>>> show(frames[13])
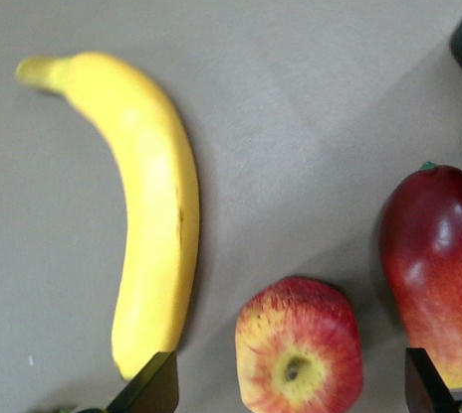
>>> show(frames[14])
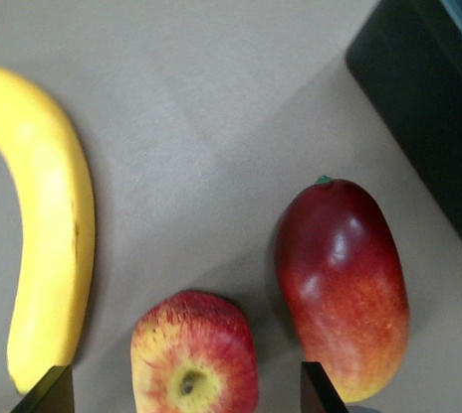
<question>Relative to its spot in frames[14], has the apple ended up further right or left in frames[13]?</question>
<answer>right</answer>
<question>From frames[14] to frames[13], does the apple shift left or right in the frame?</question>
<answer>right</answer>
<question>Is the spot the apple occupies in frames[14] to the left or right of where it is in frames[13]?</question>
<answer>left</answer>
